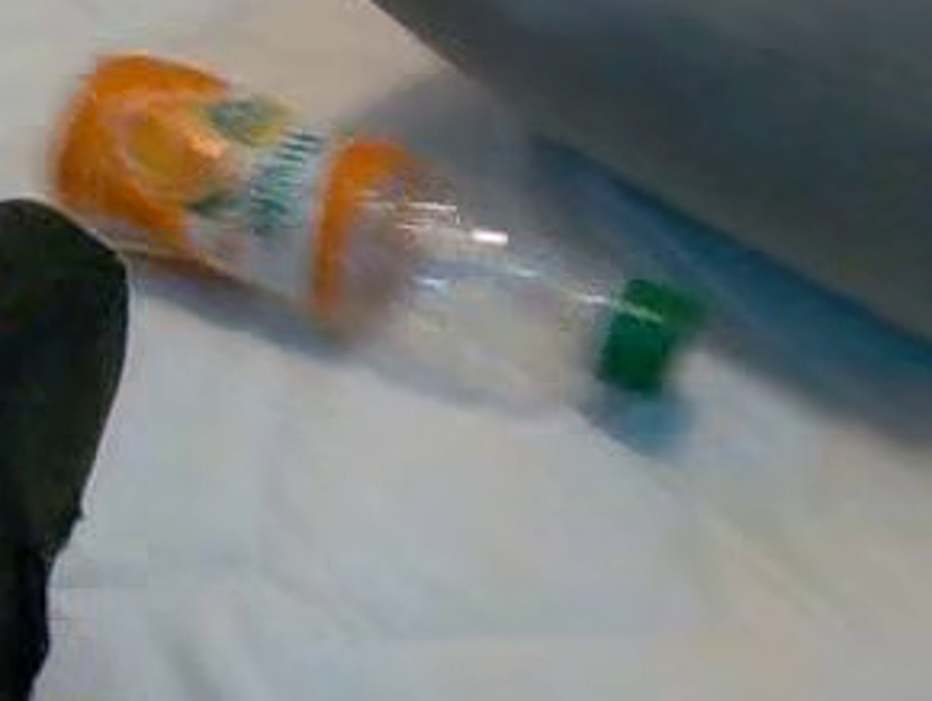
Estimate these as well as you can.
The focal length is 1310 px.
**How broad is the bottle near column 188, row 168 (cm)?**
Maybe 5.3 centimeters.

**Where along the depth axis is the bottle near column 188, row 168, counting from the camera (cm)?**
Roughly 35.1 centimeters from the viewpoint.

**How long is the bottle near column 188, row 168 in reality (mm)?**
It measures roughly 179 millimeters.

